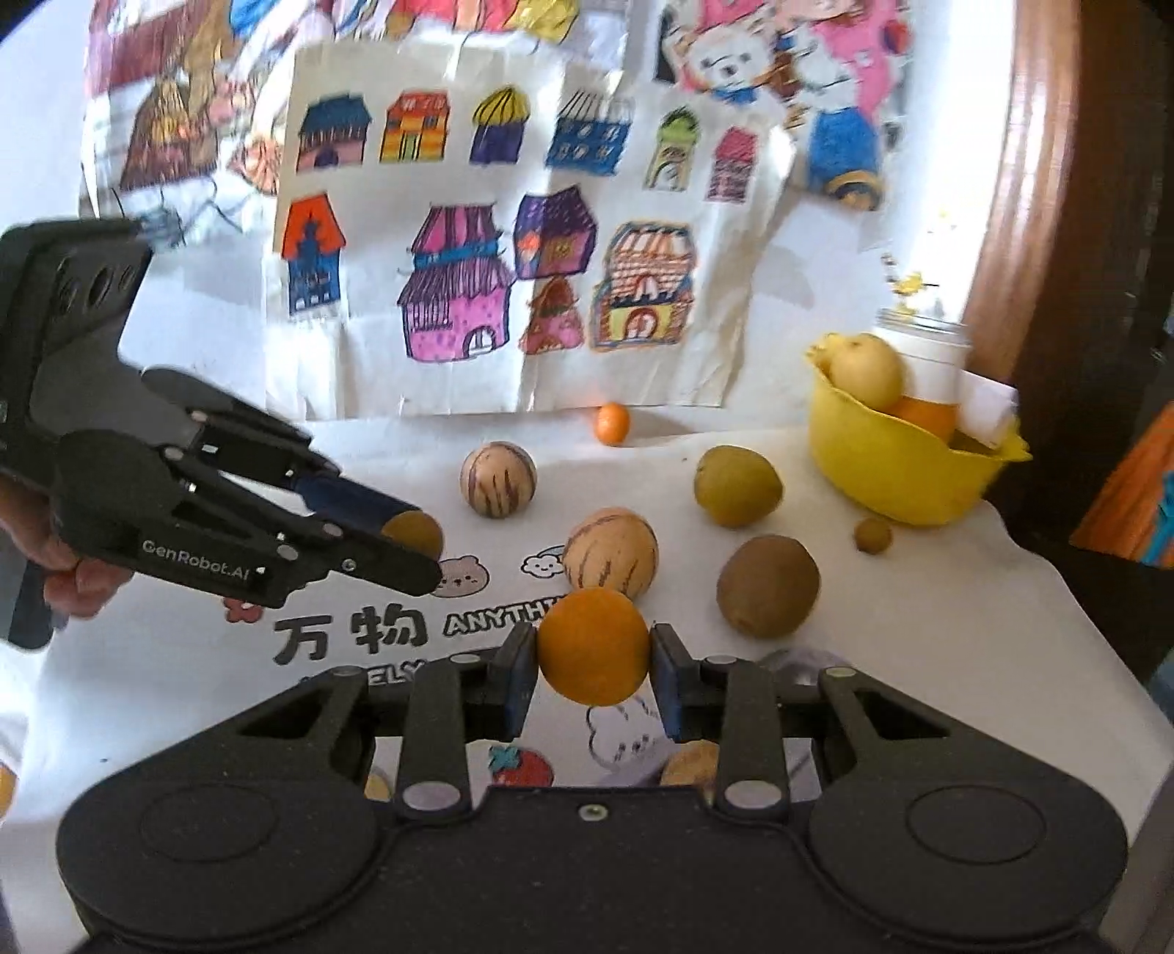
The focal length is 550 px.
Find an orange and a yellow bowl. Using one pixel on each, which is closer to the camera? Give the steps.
Orange: at (593, 637), depth ≈ 13.4 cm
Yellow bowl: at (890, 465), depth ≈ 35.9 cm
Comparison: 13.4 < 35.9
Closer: orange
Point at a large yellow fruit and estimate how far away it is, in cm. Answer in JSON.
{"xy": [866, 369], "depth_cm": 33.6}
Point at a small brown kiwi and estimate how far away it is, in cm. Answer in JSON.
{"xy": [768, 588], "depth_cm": 27.7}
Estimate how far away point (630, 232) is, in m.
0.356
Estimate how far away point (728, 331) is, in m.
0.433
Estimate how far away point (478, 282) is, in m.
0.340
